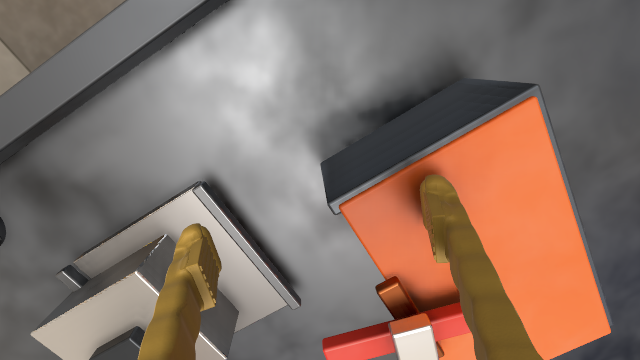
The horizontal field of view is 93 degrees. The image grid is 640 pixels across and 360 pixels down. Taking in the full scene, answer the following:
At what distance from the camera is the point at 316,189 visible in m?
0.26

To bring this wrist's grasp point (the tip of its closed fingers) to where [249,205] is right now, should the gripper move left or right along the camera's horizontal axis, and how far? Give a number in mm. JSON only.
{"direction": "left", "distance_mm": 59}

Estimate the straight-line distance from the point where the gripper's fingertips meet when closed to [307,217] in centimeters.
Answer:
9.4

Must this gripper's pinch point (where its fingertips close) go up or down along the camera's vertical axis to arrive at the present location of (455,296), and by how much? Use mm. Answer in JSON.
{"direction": "down", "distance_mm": 52}

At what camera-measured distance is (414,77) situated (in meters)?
0.23

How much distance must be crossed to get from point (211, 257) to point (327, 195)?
0.244 ft

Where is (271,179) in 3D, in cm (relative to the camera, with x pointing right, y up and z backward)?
(-4.1, 0.0, -25.3)

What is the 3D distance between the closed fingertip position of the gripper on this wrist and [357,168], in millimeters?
47

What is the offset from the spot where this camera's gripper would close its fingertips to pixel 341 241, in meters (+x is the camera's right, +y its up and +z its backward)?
(0.021, -0.031, -0.104)

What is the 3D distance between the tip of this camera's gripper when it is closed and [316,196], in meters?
0.09

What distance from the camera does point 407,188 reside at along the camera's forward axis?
6.76 inches

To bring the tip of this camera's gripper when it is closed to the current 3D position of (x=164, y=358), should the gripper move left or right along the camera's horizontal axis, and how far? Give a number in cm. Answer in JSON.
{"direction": "left", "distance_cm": 4.6}

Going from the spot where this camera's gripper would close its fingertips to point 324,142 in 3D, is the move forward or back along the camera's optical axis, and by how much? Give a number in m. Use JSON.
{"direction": "forward", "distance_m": 0.070}

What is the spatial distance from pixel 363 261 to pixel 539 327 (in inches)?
5.45

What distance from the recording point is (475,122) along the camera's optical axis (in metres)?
0.16

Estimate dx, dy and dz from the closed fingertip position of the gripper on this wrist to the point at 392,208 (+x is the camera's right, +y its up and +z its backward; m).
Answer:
(0.044, 0.009, -0.001)

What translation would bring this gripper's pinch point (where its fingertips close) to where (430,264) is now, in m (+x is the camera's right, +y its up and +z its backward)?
(0.071, -0.028, -0.016)

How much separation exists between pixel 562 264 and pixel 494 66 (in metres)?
0.15

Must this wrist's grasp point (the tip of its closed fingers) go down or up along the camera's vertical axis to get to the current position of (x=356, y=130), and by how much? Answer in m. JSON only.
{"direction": "up", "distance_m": 0.065}

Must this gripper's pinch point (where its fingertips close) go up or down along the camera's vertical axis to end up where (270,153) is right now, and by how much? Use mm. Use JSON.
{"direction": "up", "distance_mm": 47}
